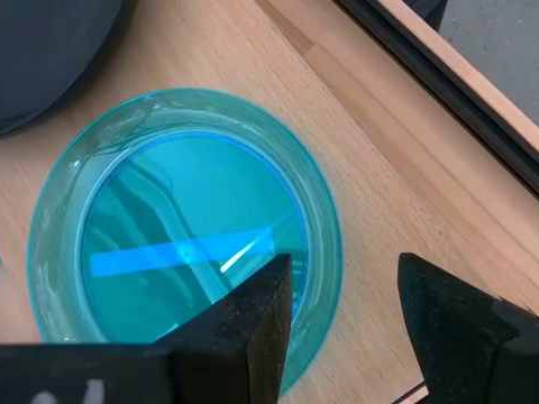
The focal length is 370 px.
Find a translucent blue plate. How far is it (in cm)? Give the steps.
Location: (186, 192)
Edges: (40, 196), (342, 261)
Size in pixels = √((342 − 40)² + (261 − 196)²) = 309 px
Physical size ≈ 15.3 cm
Depth = focal length × physical size / size in pixels = 370 × 15.3 / 309 = 18.3 cm
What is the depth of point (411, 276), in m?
0.10
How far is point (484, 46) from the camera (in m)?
1.11
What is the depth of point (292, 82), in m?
0.18
